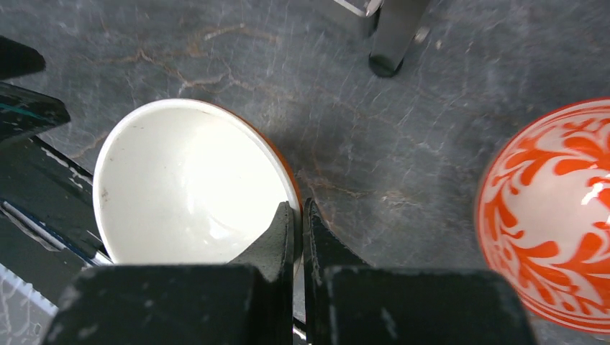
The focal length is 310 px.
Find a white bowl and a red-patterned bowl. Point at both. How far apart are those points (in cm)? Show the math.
White bowl: pixel (193, 182), depth ≈ 18.6 cm
Red-patterned bowl: pixel (543, 200), depth ≈ 19.4 cm
Difference in the image plane ≈ 21.7 cm
Depth difference = 19.4 - 18.6 = 0.8 cm
Straight-line distance = √(difference in the image plane² + depth difference²) = √(21.7² + 0.8²) = 21.7 cm
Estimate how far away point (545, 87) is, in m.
0.201
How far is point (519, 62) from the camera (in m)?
0.202
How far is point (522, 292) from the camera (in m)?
0.163
